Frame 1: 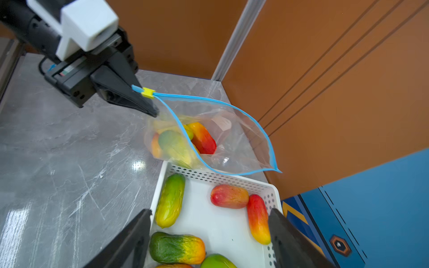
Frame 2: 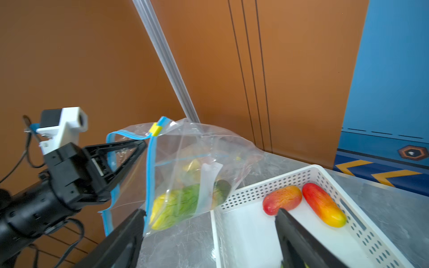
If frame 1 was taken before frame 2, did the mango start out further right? no
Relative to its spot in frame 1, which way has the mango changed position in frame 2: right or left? right
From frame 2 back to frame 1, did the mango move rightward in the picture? no
